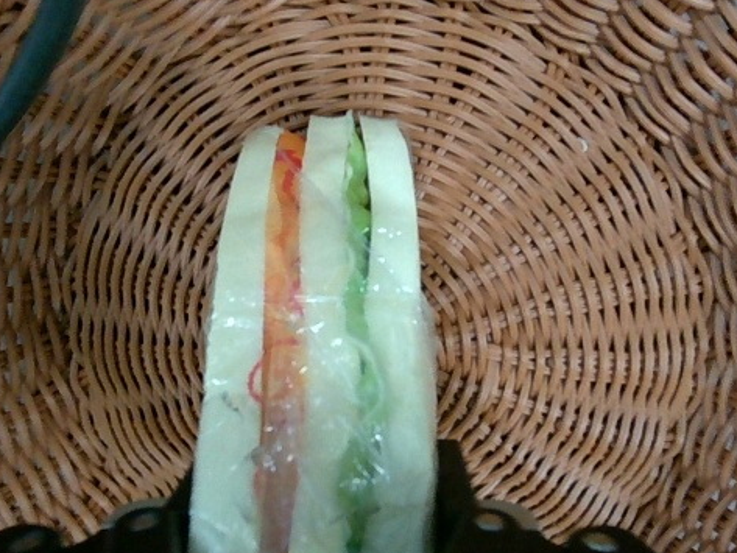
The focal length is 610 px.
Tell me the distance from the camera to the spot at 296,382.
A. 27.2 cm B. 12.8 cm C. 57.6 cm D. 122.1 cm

B

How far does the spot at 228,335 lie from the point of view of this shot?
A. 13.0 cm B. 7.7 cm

A

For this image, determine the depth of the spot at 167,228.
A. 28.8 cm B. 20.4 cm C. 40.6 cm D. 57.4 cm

B

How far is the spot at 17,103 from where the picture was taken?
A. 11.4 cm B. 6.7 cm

A

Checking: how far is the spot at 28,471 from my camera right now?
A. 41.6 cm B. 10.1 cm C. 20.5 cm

C

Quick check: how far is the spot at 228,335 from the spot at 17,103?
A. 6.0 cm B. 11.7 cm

A

